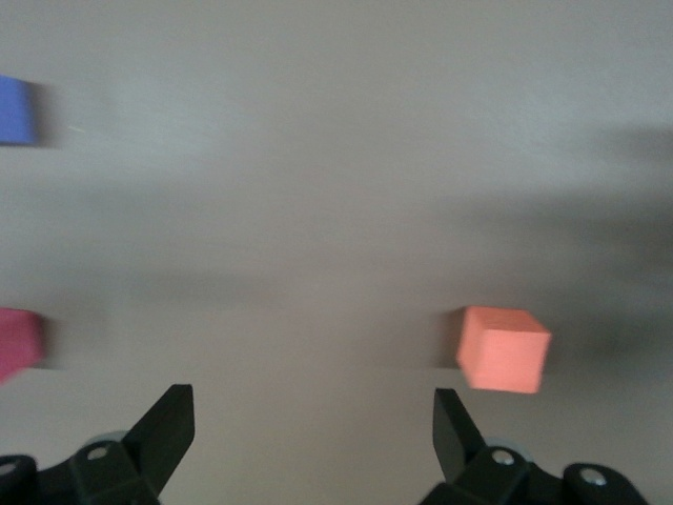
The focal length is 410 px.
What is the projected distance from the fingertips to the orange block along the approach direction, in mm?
Roughly 204 millimetres.

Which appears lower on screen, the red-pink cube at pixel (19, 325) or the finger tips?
In the photo, the finger tips appear lower than the red-pink cube at pixel (19, 325).

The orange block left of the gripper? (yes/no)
no

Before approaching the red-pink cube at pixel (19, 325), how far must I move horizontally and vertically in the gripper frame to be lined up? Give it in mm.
To center the red-pink cube at pixel (19, 325) on the tool axis, the gripper moves 329 millimetres to the left and 33 millimetres down.

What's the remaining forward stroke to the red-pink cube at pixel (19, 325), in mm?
About 260 millimetres, forward only.

